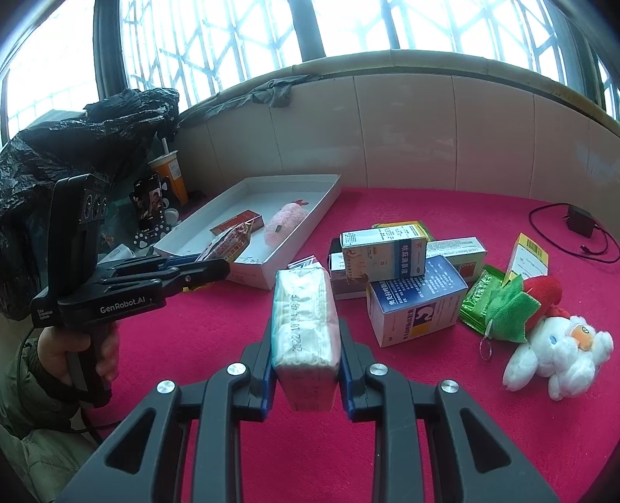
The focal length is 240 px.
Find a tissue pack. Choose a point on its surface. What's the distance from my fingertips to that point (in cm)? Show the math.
Where the fingertips would meet: at (309, 328), depth ~ 12.9 cm
Tissue pack: at (304, 321), depth ~ 8.9 cm
Ahead = object depth - fingertip depth = 8.9 - 12.9 = -4.0 cm
Right of the fingertips ~ -0.2 cm
Down from the fingertips ~ -1.4 cm
Straight-line distance = sqrt(ahead**2 + right**2 + down**2) = sqrt((-4.0)**2 + (-0.2)**2 + (-1.4)**2) = 4.2 cm
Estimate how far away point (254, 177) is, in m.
0.553
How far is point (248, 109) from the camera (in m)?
0.468
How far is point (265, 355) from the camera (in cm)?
8.6
